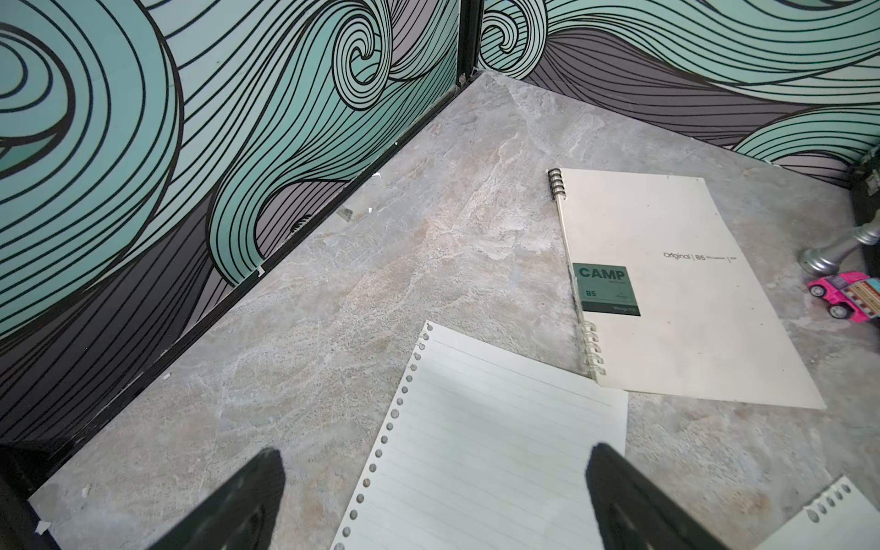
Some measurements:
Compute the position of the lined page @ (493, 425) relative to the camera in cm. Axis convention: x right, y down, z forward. [4.7, 10.7, 24.3]
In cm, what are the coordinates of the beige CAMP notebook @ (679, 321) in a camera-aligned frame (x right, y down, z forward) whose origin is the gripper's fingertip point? [23.2, -1.4, 19.5]
